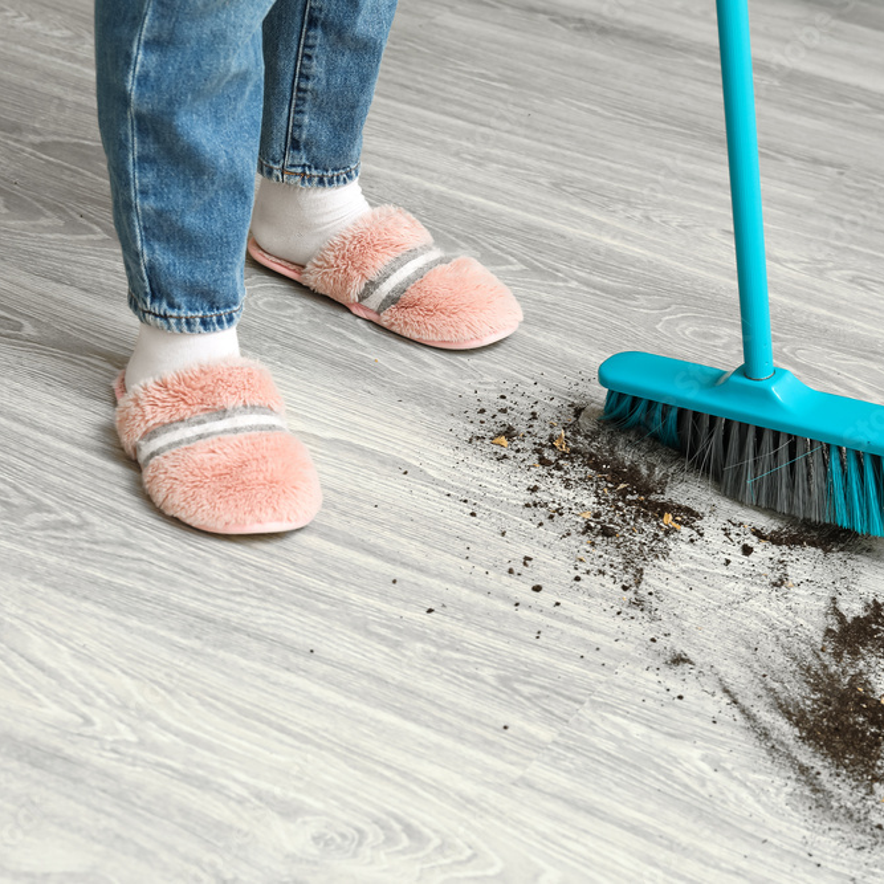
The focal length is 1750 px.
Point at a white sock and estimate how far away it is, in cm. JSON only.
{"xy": [302, 216], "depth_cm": 141.9}
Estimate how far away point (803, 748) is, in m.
1.117
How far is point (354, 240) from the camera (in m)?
1.413
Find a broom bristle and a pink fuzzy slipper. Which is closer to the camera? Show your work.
Broom bristle: at (801, 472), depth ≈ 124.8 cm
Pink fuzzy slipper: at (404, 282), depth ≈ 140.3 cm
Compare the depths: 124.8 < 140.3
Closer: broom bristle
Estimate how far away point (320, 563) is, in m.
1.197
